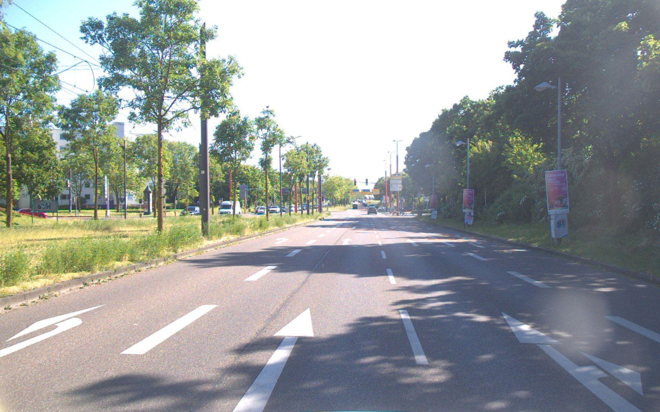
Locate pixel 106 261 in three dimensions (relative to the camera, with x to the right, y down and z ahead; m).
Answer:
(-4.77, 1.13, 12.09)

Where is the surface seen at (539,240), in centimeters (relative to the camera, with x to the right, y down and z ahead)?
(881, 136, 2363)

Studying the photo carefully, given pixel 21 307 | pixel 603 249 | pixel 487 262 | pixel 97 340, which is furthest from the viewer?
pixel 603 249

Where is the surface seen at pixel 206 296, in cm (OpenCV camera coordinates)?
(-209, 145, 954)

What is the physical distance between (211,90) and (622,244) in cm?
1480

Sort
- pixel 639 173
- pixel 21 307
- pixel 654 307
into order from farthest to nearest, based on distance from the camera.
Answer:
pixel 639 173 → pixel 654 307 → pixel 21 307

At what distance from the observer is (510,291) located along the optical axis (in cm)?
1033

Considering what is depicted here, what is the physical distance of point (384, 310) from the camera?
832 centimetres

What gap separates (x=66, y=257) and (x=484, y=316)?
315 inches

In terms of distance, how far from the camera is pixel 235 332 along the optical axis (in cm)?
682

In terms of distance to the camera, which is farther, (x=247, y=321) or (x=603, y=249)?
(x=603, y=249)

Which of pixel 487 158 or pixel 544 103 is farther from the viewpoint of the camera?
pixel 487 158

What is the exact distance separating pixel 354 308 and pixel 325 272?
459 cm

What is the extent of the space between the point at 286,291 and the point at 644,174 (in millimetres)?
17771

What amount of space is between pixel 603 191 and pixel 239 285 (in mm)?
20726

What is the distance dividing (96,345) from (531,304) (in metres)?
6.36

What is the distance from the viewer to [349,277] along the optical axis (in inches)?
481

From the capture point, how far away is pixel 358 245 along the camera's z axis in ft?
73.0

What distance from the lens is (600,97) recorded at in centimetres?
2205

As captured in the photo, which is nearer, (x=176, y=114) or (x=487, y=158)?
(x=176, y=114)

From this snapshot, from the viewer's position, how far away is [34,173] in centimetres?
5104

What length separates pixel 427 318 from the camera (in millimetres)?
7737

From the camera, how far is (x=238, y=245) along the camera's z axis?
2129cm
